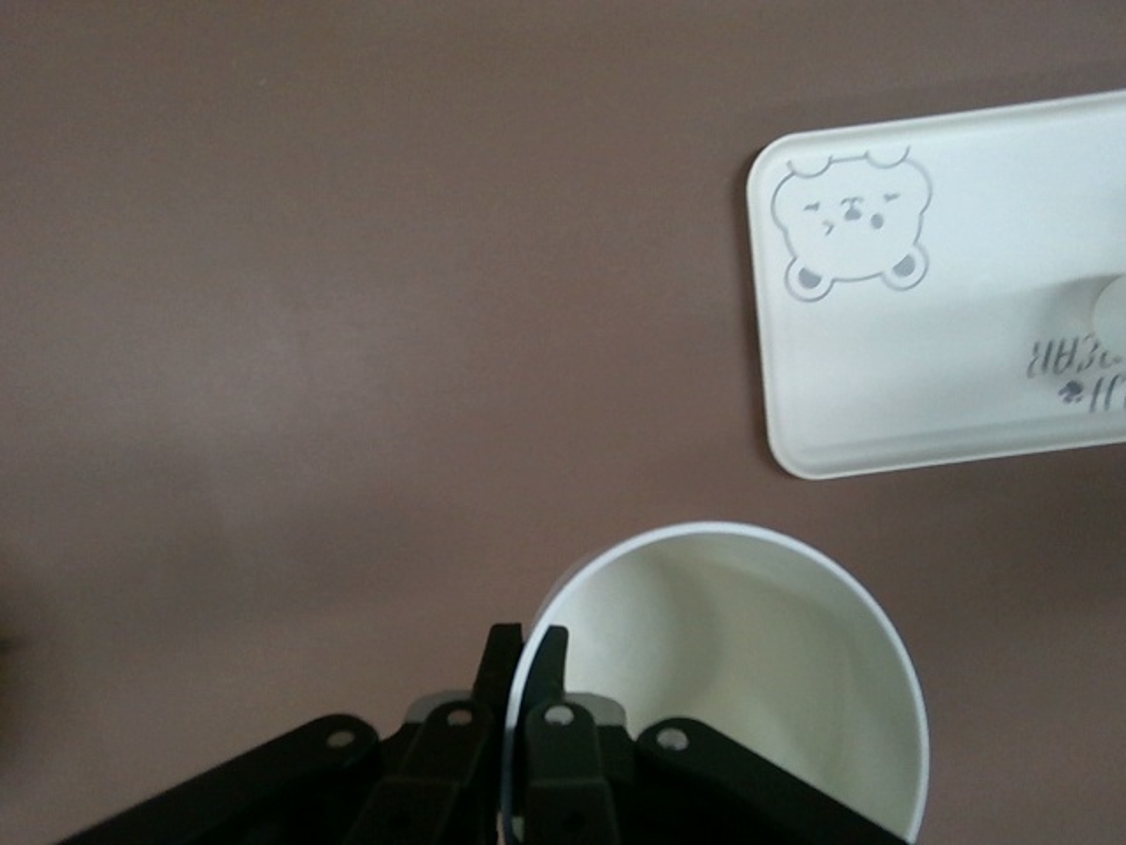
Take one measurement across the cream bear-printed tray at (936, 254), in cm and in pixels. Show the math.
Physical span ≈ 22.3 cm
Edges: (929, 118), (970, 459)
Apparent span = √((970 - 929)² + (459 - 118)²) = 343 px
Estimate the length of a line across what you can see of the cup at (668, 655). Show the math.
Physical span ≈ 8.9 cm
Edges: (531, 632), (923, 699)
Apparent span = √((923 - 531)² + (699 - 632)²) = 398 px
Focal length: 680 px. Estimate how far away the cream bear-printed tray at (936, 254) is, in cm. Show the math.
Depth = focal length × physical span / apparent span = 680 × 22.3 / 343 = 44.2 cm
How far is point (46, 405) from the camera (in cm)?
46.2
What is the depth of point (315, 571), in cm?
47.6
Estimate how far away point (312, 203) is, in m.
0.443
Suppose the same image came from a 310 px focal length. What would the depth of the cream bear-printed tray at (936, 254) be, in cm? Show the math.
Depth = focal length × physical span / apparent span = 310 × 22.3 / 343 = 20.2 cm
